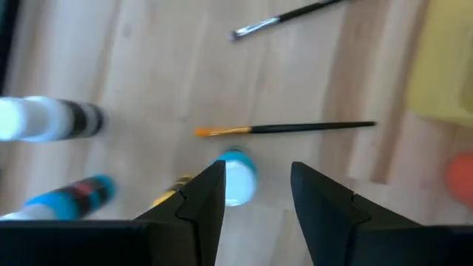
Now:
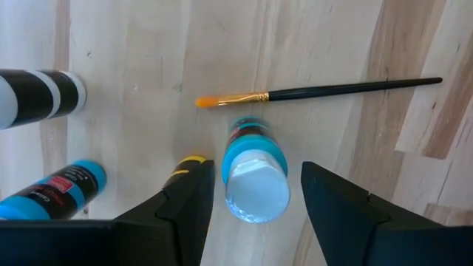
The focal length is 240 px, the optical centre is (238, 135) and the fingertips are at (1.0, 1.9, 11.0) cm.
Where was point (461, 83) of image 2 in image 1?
[391, 127]
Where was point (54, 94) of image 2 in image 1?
[91, 118]
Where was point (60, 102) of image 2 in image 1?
[96, 125]
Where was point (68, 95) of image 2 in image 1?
[98, 121]
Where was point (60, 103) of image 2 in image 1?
[95, 126]
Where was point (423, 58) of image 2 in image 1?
[363, 107]
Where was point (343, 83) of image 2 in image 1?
[306, 122]
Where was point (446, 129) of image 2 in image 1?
[384, 162]
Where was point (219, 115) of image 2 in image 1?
[212, 143]
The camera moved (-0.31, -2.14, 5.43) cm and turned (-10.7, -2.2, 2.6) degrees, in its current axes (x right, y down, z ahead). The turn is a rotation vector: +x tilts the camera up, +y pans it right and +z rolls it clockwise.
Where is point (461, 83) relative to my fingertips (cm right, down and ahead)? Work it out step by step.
Match in image 1: (391, 127)
Lens distortion: small
Without the rotation = (391, 127) rotated by (10.7, 2.2, -2.6) degrees = (407, 73)
Parallax in x = 407 - 461 = -54 px
Pixels from centre = 407 - 238 = 169 px
Depth = (focal length * move right - pixels from centre * move ahead) / parallax = (240 * (-0.31) - 169 * 5.43) / (-54) = (-74.4 - 917.67) / (-54) = -992.07 / (-54) = 18.4 cm
Right of the camera: about 17.4 cm
Down from the camera: about -4.0 cm
Offset = (right, down, depth) - fingertips = (17.4, -4.0, 18.4) - (1.0, 1.9, 11.0) = (16.4, -5.9, 7.4) cm
Between the fingers? no
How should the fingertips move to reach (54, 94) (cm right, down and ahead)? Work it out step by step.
Match in image 1: (91, 118)
Lens distortion: small
Without the rotation = (91, 118) rotated by (10.7, 2.2, -2.6) degrees = (98, 79)
Parallax in x = 98 - 54 = 44 px
Pixels from centre = 98 - 238 = -140 px
Depth = (focal length * move right - pixels from centre * move ahead) / parallax = (240 * (-0.31) - (-140) * 5.43) / 44 = (-74.4 - (-760.2)) / 44 = 685.8 / 44 = 15.6 cm
Right of the camera = (x - centre x) * depth / focal length = (54 - 238) * 15.6 / 240 = -12.0 cm
Down from the camera = (y - centre y) * depth / focal length = (94 - 135) * 15.6 / 240 = -2.7 cm
Offset = (right, down, depth) - fingertips = (-12.0, -2.7, 15.6) - (1.0, 1.9, 11.0) = (-13.0, -4.6, 4.6) cm
Between the fingers? no
